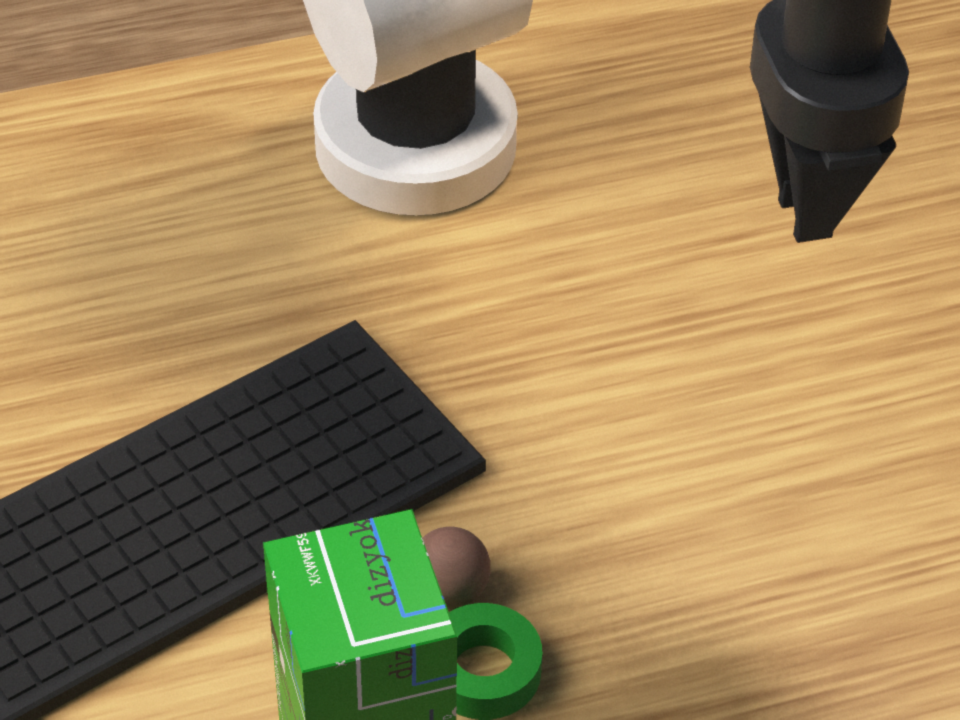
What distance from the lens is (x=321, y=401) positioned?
1.320 m

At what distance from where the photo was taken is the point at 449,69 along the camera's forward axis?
1.394 m

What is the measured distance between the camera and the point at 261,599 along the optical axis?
1.247 m

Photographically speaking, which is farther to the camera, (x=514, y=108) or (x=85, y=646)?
(x=514, y=108)

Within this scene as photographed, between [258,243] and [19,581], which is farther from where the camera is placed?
[258,243]

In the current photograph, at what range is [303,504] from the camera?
1.270m

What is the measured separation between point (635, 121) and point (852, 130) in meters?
0.516

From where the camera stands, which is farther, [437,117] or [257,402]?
[437,117]

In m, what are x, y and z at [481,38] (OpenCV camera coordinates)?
(0.001, -0.189, 1.379)

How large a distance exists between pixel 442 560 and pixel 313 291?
24.7cm

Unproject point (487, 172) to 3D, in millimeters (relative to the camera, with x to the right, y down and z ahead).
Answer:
(5, -115, 1437)

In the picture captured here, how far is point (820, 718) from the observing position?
47.32 inches

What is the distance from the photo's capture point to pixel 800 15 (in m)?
0.983

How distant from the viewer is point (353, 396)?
1.321m

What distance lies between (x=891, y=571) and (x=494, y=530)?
216mm

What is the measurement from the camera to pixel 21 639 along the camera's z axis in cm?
120.7

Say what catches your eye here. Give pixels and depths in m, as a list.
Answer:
- keyboard [207,511]: 1.265 m

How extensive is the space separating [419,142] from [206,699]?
39.4 centimetres
